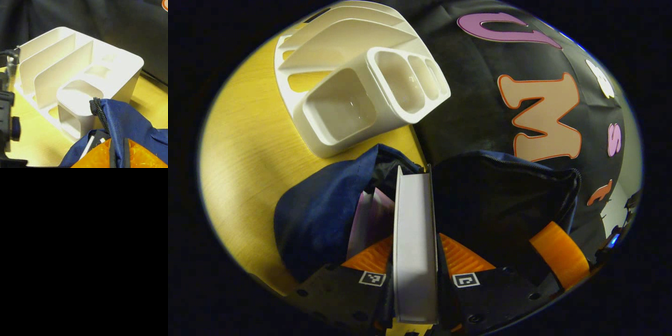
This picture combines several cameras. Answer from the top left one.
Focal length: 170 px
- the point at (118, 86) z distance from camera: 0.33 m
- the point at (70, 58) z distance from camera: 0.45 m
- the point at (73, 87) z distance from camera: 0.35 m
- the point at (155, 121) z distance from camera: 0.46 m
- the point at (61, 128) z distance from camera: 0.41 m
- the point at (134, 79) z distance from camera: 0.38 m
